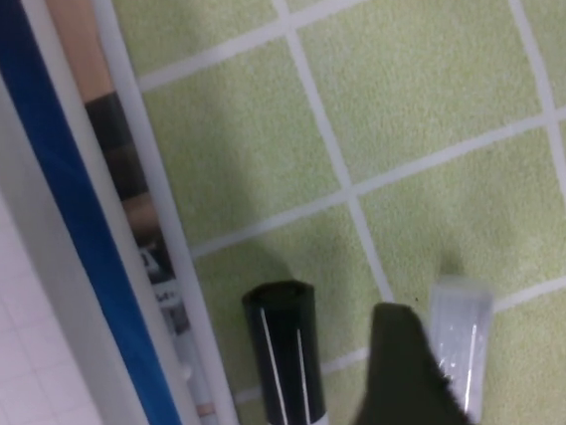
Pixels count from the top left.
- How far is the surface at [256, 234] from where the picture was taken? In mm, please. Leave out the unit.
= 143
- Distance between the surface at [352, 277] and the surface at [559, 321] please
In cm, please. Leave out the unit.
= 5.2
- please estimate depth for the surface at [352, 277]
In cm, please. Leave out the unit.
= 14.5
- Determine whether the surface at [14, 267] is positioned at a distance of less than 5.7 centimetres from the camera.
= no
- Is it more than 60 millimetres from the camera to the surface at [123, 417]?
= yes
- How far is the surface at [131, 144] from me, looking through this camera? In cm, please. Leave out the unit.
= 13.2
